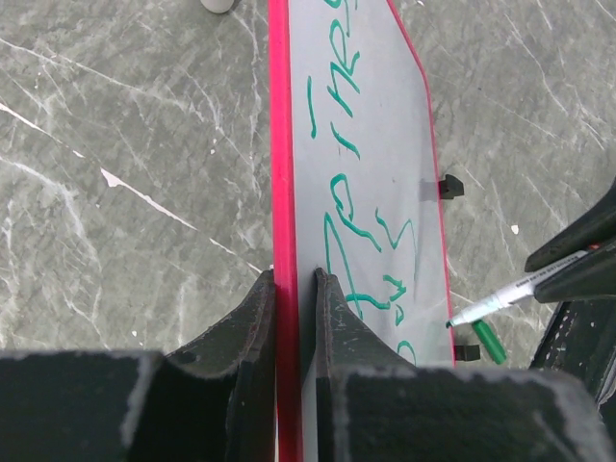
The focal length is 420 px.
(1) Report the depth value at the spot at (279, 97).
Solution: about 139 mm
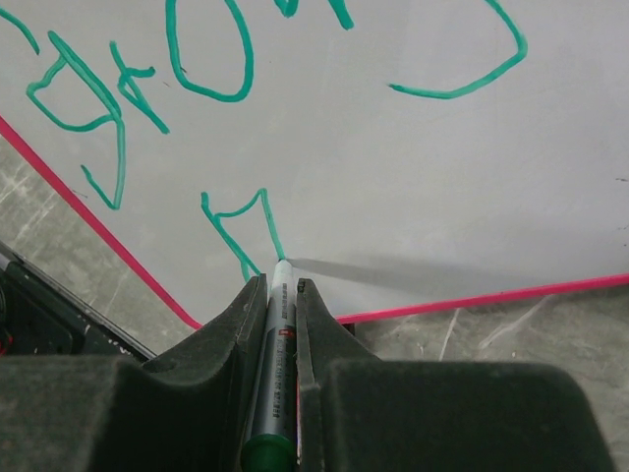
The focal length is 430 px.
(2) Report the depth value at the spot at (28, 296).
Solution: about 337 mm
